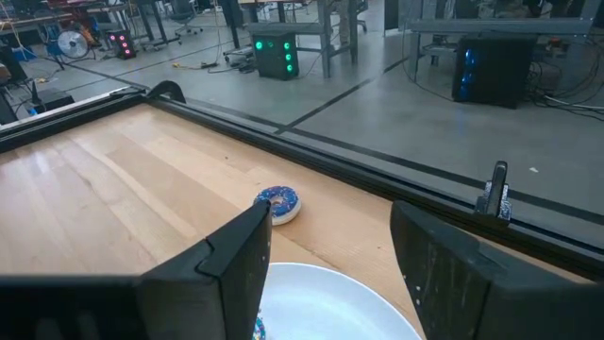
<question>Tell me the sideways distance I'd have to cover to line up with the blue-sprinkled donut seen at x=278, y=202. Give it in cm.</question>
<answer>To be in line with the blue-sprinkled donut seen at x=278, y=202, the fingertips should slide 3.4 cm left.</answer>
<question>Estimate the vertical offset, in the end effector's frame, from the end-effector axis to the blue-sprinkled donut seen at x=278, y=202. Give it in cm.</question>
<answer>The up/down offset of the blue-sprinkled donut seen at x=278, y=202 from the tool axis, in the tool frame, is 8.5 cm down.</answer>
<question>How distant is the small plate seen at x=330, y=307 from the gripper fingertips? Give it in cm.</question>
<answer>Measured from the fingertips, the small plate seen at x=330, y=307 is 12.1 cm away.</answer>
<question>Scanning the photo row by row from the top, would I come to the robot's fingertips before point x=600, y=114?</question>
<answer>No.</answer>
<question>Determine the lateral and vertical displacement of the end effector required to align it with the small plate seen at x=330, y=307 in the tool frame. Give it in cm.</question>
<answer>The alignment correction needed for the small plate seen at x=330, y=307 in the gripper's own frame is 0.9 cm right and 10.3 cm down.</answer>
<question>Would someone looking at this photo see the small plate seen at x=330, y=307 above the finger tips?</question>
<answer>No.</answer>
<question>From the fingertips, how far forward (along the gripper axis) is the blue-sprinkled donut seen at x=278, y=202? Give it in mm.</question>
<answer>Along where the gripper points, the separation between its tips and the blue-sprinkled donut seen at x=278, y=202 is 182 mm.</answer>
